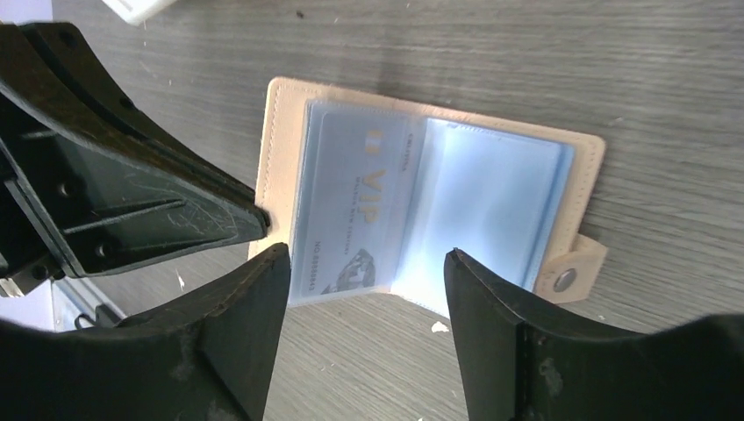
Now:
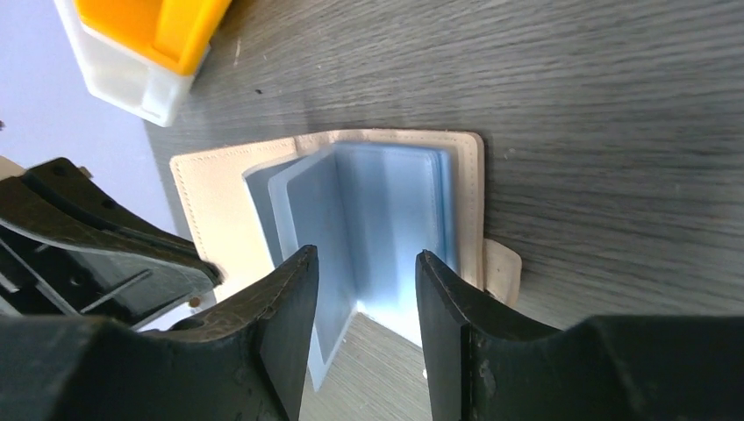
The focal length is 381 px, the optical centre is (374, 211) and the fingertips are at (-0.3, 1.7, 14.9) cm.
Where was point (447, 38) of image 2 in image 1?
[584, 10]
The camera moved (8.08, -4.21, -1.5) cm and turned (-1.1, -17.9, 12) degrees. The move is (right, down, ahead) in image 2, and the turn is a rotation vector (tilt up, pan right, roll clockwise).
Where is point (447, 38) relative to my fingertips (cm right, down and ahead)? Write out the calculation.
Same point in image 1: (584, 10)
Lens distortion: small
With the camera's turn undone = (584, 10) rotated by (1.1, 17.9, -12) degrees = (715, -116)
Shift in x = 715 - 447 = 268 px
Pixels from centre = 715 - 374 = 341 px
Depth = (focal length × move right - pixels from centre × move ahead) / shift = (381 × 8.08 - 341 × (-1.5)) / 268 = (3078.48 - (-511.5)) / 268 = 3589.98 / 268 = 13.4 cm
Right of the camera = (x - centre x) × depth / focal length = (447 - 374) × 13.4 / 381 = 2.6 cm
Down from the camera = (y - centre y) × depth / focal length = (38 - 211) × 13.4 / 381 = -6.1 cm
From the fingertips = (right, down, depth) - fingertips = (2.6, -6.1, 13.4) - (-0.3, 1.7, 14.9) = (2.9, -7.8, -1.5) cm
Between the fingers? no
